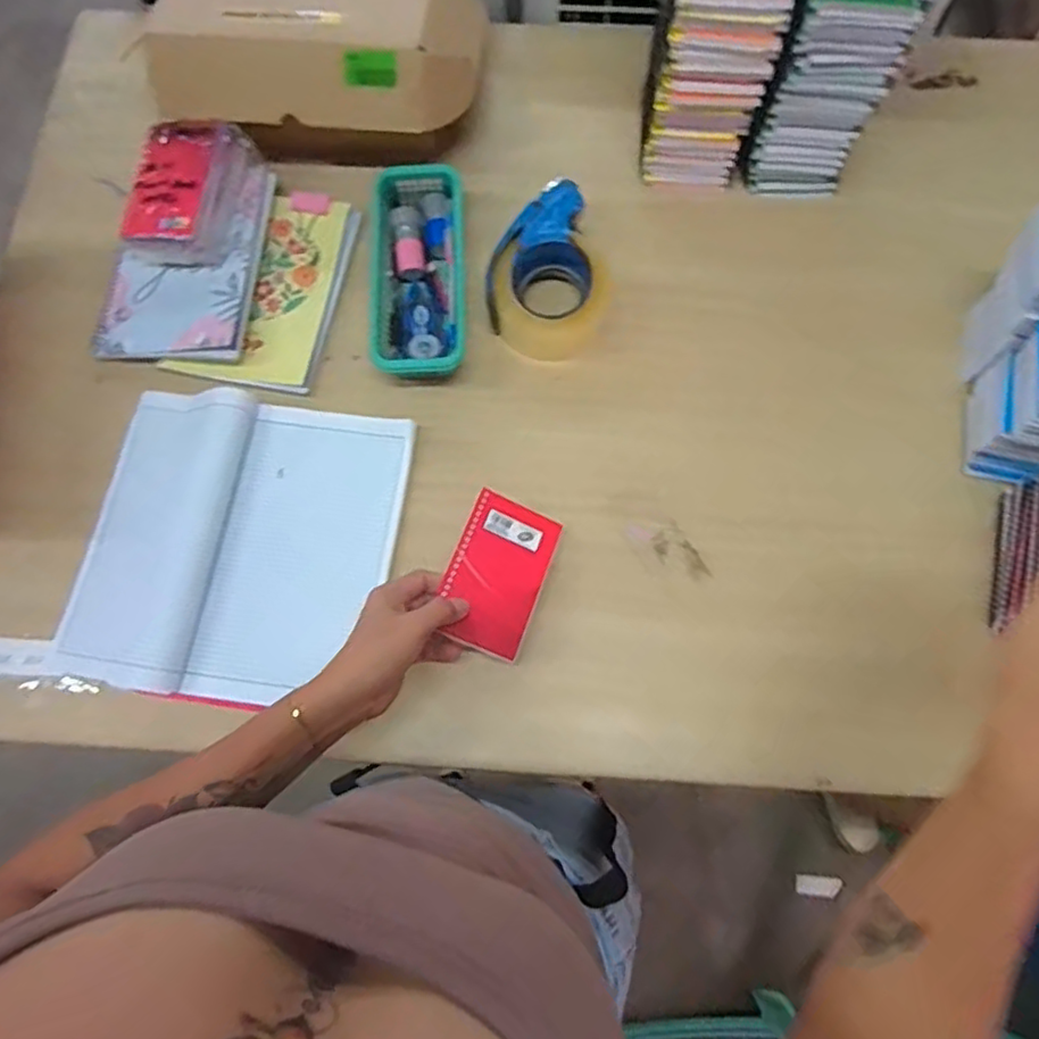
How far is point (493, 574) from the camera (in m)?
0.588
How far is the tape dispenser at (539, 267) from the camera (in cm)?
67.5
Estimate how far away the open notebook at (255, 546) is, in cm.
62.4
